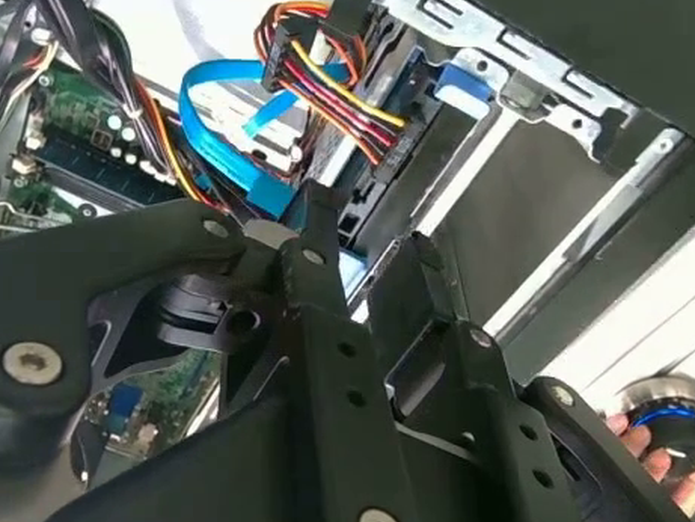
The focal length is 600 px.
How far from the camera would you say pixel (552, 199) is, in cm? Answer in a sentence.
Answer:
From the viewpoint of this photo, pixel (552, 199) is 26.3 centimeters away.
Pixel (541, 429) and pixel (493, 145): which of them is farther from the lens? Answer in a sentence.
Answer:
Between pixel (541, 429) and pixel (493, 145), the one lying at greater depth is pixel (493, 145).
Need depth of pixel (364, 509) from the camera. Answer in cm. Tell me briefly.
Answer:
The depth at pixel (364, 509) is 6.7 centimeters.
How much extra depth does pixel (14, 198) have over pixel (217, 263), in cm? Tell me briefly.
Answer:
Depth-wise, pixel (14, 198) exceeds pixel (217, 263) by 26.0 centimeters.
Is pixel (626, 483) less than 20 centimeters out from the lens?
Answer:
yes
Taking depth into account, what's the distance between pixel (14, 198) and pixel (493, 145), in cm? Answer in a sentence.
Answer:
The real-world distance between pixel (14, 198) and pixel (493, 145) is approximately 30.8 centimeters.
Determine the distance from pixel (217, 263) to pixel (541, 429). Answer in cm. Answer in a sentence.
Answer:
A straight line from pixel (217, 263) to pixel (541, 429) would be 6.3 centimeters long.
